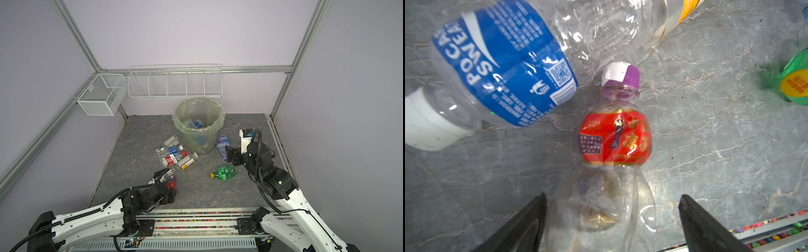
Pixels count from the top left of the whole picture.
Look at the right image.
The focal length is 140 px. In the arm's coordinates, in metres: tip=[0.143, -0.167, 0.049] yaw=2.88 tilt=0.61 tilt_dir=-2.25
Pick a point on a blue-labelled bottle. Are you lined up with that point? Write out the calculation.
Blue-labelled bottle: at (503, 65)
Where the gripper would land, going straight down: (595, 184)
Offset right in the image: about -0.057 m
Offset up in the image: about 0.075 m
Image right, in the arm's axes = (cos(yaw), sin(yaw)) = (cos(2.88), sin(2.88)) = (-0.966, 0.259)
Image up, in the arm's axes = (-sin(yaw), cos(yaw)) = (-0.259, -0.966)
Move = offset right * image right + offset up * image up = -0.057 * (-0.966, 0.259) + 0.075 * (-0.259, -0.966) = (0.036, -0.087) m
Goal = tip + move = (0.143, -0.167) + (0.036, -0.087) = (0.179, -0.254) m
Distance to move = sqrt(0.036^2 + (-0.087)^2) = 0.094 m
Lined up (within 0.02 m)? 0.094 >= 0.02, so no
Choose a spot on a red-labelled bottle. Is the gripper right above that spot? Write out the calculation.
Red-labelled bottle: at (615, 138)
Where the gripper would land, going straight down: (595, 184)
Offset right in the image: about 0.002 m
Offset up in the image: about 0.042 m
Image right, in the arm's axes = (cos(yaw), sin(yaw)) = (cos(2.88), sin(2.88)) = (-0.966, 0.259)
Image up, in the arm's axes = (-sin(yaw), cos(yaw)) = (-0.259, -0.966)
Move = offset right * image right + offset up * image up = 0.002 * (-0.966, 0.259) + 0.042 * (-0.259, -0.966) = (-0.013, -0.040) m
Goal = tip + move = (0.143, -0.167) + (-0.013, -0.040) = (0.130, -0.207) m
Distance to move = sqrt((-0.013)^2 + (-0.040)^2) = 0.042 m
Lined up (within 0.02 m)? 0.042 >= 0.02, so no
